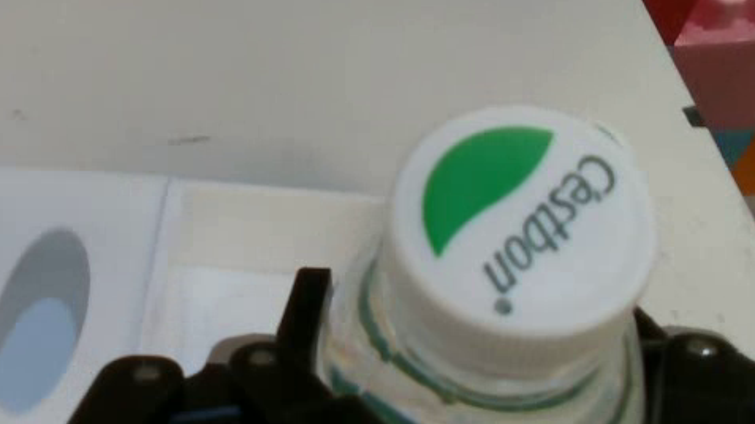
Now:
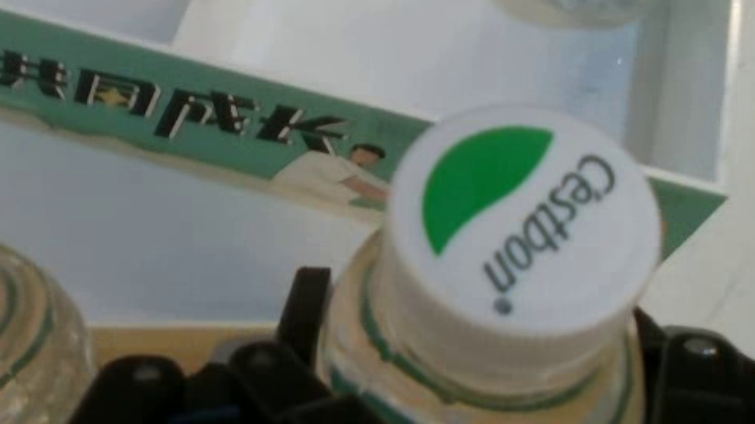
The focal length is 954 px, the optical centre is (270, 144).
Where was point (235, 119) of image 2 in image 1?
out of view
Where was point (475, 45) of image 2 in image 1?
out of view
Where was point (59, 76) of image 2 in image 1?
out of view
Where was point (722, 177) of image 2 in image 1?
out of view
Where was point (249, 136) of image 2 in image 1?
out of view
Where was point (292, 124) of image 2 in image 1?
out of view
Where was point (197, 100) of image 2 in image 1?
out of view
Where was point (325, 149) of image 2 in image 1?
out of view
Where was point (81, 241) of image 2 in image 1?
out of view
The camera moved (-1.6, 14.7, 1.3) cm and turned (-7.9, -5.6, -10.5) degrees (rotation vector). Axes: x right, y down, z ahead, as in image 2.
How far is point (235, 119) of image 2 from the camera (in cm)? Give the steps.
Match in image 1: out of view, so can't triangulate
Estimated depth ≈ 37.2 cm
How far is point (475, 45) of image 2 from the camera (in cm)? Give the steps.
Match in image 1: out of view, so can't triangulate
Estimated depth ≈ 44.3 cm
